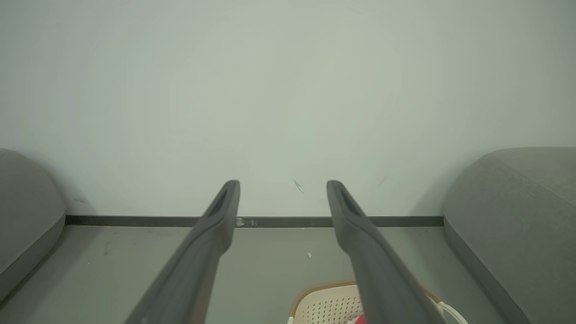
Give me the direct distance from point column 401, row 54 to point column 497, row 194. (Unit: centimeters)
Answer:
37.7 cm
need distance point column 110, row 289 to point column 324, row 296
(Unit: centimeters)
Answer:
51.7 cm
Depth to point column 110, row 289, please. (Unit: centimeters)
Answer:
51.6 cm
